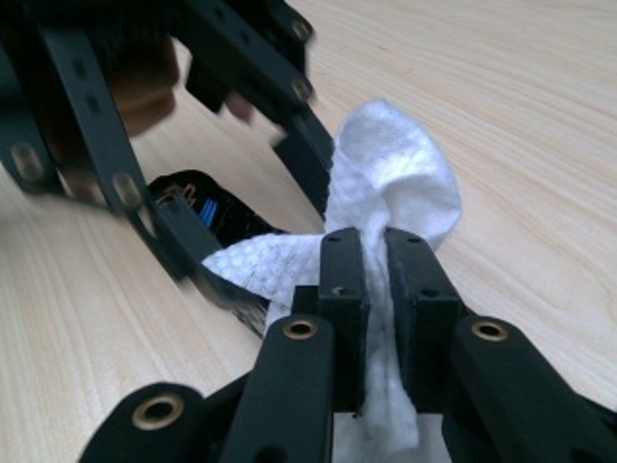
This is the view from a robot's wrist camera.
The crumpled white wipe seen at (392, 164) vs the spot at pixel (45, 350): is the first one nearer the camera?
yes
Identify whichever of the spot at pixel (164, 355) and the spot at pixel (438, 288) lies farther from the camera. Answer in a sentence.
Between the spot at pixel (164, 355) and the spot at pixel (438, 288), the one lying at greater depth is the spot at pixel (164, 355).
How far is the spot at pixel (502, 184) from where the picture was taken in millimetres? Roughly is fine. Answer in a sentence.
Relative to the camera, the spot at pixel (502, 184) sits at a depth of 223 mm.
Looking at this photo, what's the depth of the spot at pixel (51, 373) in millimetres? Roughly is fine. Answer in a sentence.
In this image, the depth of the spot at pixel (51, 373) is roughly 192 mm.
Please tell me the depth of the spot at pixel (124, 224) as seen from the camera. [millimetres] Roughly is fine. Answer in a sentence.
The estimated depth of the spot at pixel (124, 224) from the camera is 251 mm.
